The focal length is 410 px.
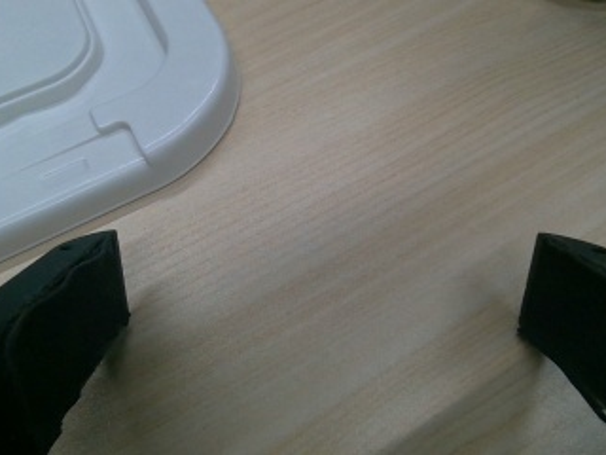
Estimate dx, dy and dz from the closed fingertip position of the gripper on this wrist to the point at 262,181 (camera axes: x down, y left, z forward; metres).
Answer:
(-0.021, 0.017, 0.008)

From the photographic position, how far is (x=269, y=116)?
13.1cm

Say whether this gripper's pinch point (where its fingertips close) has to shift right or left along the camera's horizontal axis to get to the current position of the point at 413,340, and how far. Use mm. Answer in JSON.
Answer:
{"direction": "right", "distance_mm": 23}

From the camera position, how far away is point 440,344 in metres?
0.10

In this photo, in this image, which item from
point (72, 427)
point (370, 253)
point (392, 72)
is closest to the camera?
point (72, 427)

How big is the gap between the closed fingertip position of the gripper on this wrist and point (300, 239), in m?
0.007

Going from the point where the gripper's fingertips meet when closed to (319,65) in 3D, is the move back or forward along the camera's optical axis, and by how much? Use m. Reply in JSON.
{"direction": "forward", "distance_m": 0.027}

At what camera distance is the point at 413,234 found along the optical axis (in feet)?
0.38

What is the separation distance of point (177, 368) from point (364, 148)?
0.08 metres

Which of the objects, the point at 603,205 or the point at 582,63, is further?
the point at 582,63

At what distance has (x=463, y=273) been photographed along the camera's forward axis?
0.368ft

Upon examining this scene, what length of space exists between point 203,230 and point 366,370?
0.06 meters

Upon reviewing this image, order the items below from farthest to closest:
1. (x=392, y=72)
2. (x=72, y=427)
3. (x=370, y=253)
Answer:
(x=392, y=72) → (x=370, y=253) → (x=72, y=427)

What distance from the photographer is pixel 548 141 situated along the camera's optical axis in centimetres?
13.1

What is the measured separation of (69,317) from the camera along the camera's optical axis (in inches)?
2.68

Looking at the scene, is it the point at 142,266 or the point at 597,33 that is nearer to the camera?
the point at 142,266

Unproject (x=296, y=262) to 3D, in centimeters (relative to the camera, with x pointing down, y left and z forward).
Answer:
(0.9, 0.2, 11.2)

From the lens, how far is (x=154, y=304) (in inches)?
4.14

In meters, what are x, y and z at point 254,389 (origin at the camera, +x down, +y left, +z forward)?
(0.039, 0.012, 0.098)

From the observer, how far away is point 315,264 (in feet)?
0.37

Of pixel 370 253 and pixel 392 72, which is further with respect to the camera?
pixel 392 72

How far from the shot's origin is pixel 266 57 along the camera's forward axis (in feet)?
0.47

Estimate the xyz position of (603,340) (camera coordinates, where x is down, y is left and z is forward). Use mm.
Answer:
(20, -52, 73)

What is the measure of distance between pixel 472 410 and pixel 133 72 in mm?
133

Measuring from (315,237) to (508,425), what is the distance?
0.07m

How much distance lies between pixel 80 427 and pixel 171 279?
0.04m

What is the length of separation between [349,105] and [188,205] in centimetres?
6.1
